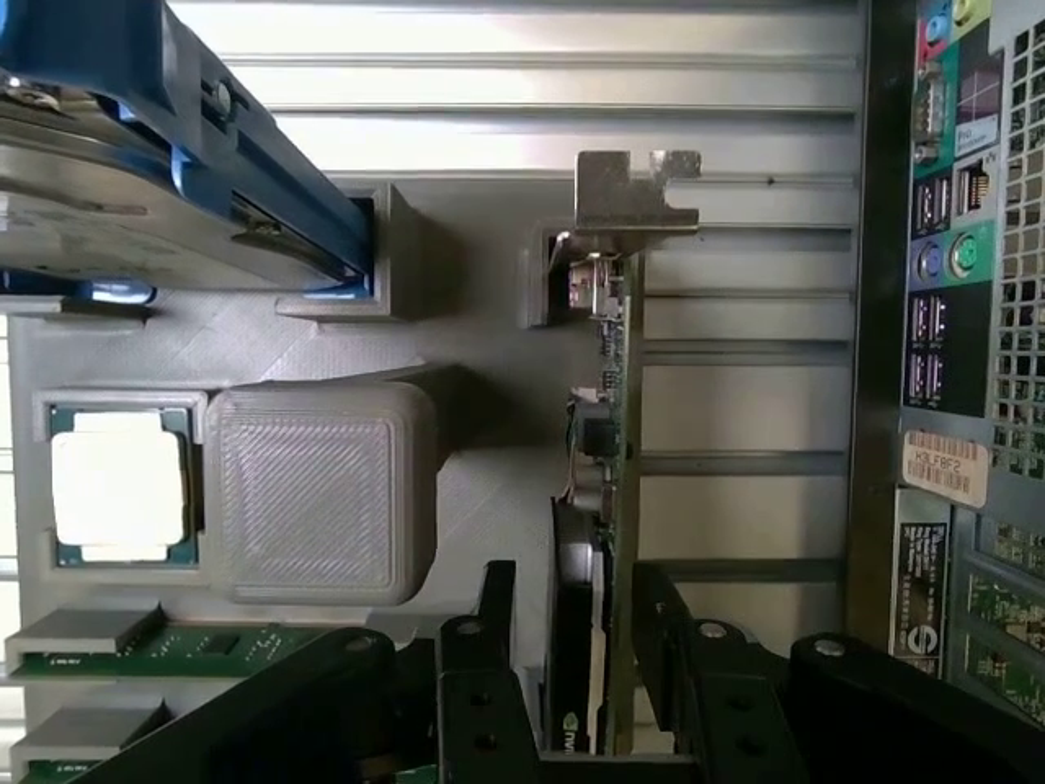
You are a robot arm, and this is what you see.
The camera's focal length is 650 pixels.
<question>How far away does the grey holder sit from the point where this was shot?
1: 127mm 2: 80mm</question>
<answer>2</answer>
<question>Which one's further back, the square silver chip or the gpu?
1: the gpu 2: the square silver chip</question>
<answer>2</answer>
<question>I need the width of the grey holder.
1: 17mm 2: 29mm 3: 10mm 4: 51mm</question>
<answer>2</answer>
